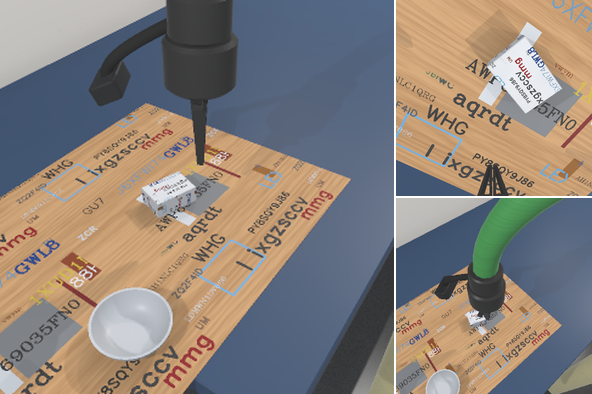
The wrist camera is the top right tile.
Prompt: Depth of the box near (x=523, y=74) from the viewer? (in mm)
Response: About 168 mm

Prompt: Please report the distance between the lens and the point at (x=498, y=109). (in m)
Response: About 0.212 m

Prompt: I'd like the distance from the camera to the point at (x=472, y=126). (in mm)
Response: About 222 mm

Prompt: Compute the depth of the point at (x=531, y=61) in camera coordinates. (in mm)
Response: About 163 mm

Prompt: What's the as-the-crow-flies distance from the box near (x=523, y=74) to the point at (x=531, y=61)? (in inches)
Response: About 0.5 in

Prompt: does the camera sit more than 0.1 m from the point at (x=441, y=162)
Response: Yes

